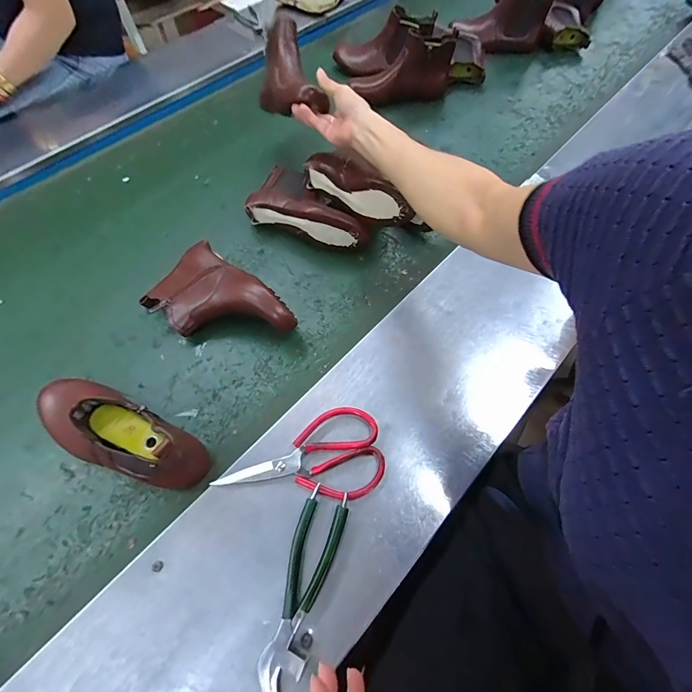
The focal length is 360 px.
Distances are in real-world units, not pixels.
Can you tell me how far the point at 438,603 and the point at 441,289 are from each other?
40.8 centimetres

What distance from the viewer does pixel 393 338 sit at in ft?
1.720

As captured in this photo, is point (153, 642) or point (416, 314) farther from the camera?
point (416, 314)

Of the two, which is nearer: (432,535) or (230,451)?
(432,535)

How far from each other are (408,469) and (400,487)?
0.024 metres

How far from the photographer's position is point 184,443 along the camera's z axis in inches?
17.96

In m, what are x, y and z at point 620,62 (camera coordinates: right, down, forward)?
(0.697, -0.719, 0.871)

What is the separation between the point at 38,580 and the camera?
1.443ft

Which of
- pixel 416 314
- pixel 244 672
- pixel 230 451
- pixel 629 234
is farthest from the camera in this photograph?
pixel 416 314

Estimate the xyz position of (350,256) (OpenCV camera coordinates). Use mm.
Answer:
(9, -162, 639)

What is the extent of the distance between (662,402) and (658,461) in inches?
1.22

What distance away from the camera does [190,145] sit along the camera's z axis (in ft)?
2.538

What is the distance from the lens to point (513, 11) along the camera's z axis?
33.86 inches

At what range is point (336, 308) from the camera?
1.934 feet

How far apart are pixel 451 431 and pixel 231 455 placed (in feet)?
0.942

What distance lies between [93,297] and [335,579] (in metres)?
0.575

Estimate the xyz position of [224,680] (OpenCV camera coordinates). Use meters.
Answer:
(-0.120, 0.329, 0.369)

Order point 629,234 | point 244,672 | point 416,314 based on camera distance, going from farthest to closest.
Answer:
point 416,314 > point 244,672 > point 629,234

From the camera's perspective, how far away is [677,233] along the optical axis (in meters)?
0.162

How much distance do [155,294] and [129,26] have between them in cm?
141.2

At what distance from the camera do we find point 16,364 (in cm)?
56.4

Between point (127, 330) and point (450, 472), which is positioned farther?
point (127, 330)

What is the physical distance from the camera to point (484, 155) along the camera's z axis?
2.425 ft
